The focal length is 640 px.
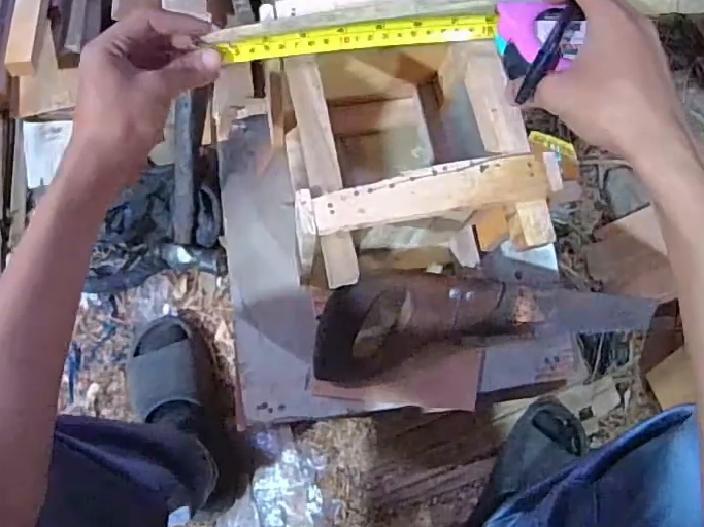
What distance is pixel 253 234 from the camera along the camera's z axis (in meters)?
0.604

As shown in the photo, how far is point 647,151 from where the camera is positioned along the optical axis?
294mm

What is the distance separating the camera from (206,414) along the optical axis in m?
0.754

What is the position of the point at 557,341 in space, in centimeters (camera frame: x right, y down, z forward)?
(19.9, 7.5, 58.8)

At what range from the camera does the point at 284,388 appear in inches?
22.25

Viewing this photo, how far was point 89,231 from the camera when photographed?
1.105 feet

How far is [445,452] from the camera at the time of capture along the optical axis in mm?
764

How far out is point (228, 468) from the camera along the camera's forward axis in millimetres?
749

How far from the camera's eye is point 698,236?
0.276 meters

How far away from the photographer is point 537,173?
40.9 centimetres
